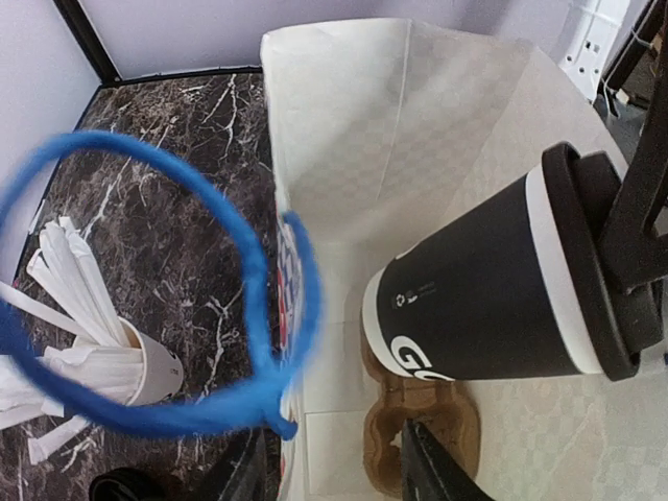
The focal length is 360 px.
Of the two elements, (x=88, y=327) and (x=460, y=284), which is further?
(x=88, y=327)

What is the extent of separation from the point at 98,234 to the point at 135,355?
27.1 cm

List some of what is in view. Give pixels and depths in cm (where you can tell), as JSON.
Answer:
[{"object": "brown cardboard carrier", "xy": [418, 418]}, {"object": "takeout coffee", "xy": [481, 303], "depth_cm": 11.0}]

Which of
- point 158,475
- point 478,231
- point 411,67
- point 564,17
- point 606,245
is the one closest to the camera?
point 606,245

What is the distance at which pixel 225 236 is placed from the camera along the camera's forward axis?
1.402 ft

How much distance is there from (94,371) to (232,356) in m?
0.193

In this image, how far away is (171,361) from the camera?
0.336 meters

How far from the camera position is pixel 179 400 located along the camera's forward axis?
353 mm

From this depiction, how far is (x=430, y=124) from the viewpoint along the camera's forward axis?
10.18 inches

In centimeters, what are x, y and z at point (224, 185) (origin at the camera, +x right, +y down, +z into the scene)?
(-13.2, -8.8, 45.6)

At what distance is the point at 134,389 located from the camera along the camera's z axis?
254 millimetres

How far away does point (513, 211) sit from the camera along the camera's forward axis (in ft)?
0.339

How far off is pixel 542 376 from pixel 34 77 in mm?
741

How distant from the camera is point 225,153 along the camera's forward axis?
475 millimetres

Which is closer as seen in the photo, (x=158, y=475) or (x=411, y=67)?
(x=411, y=67)

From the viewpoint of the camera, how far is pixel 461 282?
117 millimetres

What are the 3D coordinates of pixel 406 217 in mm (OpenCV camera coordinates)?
(84, -36, 364)

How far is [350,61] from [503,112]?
12.3 cm
